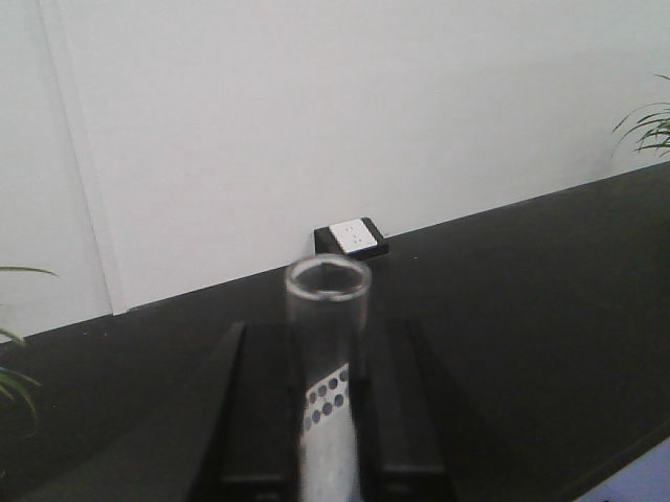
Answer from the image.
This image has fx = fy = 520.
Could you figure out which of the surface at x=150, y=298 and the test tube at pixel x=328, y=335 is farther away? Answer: the surface at x=150, y=298
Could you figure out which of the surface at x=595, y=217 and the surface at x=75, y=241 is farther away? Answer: the surface at x=595, y=217
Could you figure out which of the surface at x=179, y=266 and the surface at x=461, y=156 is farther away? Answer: the surface at x=461, y=156
